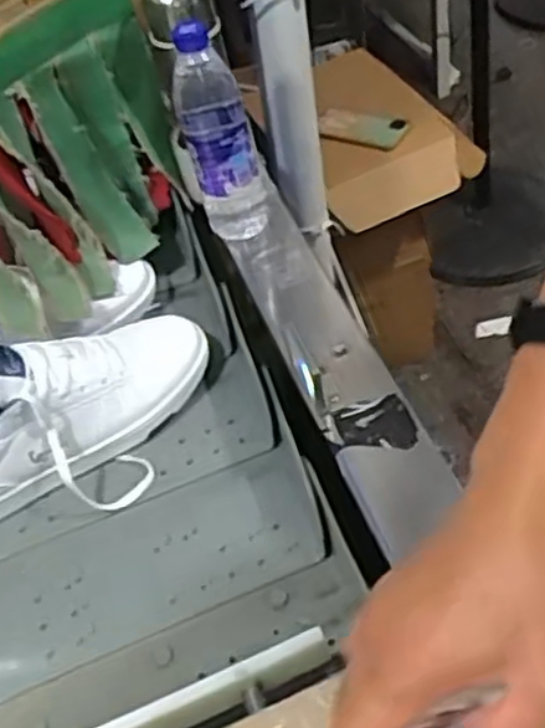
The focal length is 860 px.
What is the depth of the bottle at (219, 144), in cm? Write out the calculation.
Opposite edges: (184, 21), (249, 240)
True size ~ 22.4 cm
Size in the image = sqrt((249 - 184)**2 + (240 - 21)**2) = 228 px
Distance = focal length * true size / size in the image = 860 * 22.4 / 228 = 84.5 cm
